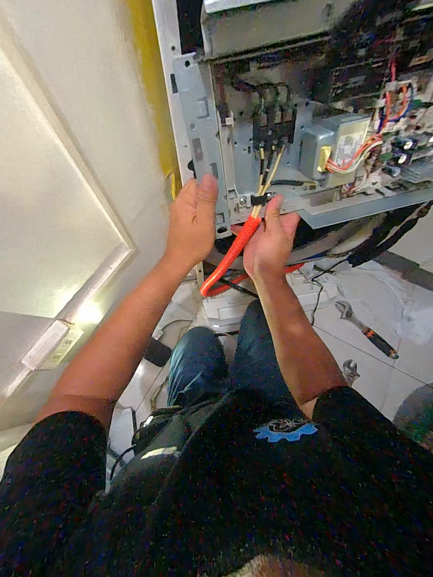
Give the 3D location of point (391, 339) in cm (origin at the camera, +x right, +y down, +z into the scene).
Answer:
(74.1, 21.6, 94.4)

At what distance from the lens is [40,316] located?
55.2cm

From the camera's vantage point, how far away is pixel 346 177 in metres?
0.279

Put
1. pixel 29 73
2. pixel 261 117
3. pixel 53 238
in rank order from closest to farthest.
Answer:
pixel 261 117, pixel 29 73, pixel 53 238

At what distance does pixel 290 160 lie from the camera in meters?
0.307

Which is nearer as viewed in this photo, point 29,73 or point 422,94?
point 422,94

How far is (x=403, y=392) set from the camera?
839 millimetres

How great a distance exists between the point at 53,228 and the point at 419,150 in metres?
0.643

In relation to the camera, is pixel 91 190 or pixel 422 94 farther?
pixel 91 190

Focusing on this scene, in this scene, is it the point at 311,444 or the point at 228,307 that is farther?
the point at 228,307

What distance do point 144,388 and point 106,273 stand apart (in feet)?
1.538

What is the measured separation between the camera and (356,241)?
0.689 m

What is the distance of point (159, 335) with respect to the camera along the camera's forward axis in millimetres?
907

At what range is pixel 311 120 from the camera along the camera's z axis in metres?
0.277

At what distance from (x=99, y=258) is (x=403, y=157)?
2.197 ft

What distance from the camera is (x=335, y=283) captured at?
0.943 meters

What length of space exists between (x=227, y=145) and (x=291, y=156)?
9.2 centimetres

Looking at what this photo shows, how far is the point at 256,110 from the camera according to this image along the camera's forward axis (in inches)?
9.74

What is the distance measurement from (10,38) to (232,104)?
307 millimetres

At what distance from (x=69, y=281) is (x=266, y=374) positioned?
558 millimetres

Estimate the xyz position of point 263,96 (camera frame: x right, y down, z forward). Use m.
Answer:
(0.051, -0.207, 0.239)

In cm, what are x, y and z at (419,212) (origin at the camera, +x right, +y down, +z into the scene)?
(46.5, -17.4, 50.8)

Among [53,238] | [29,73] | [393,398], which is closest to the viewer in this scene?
[29,73]
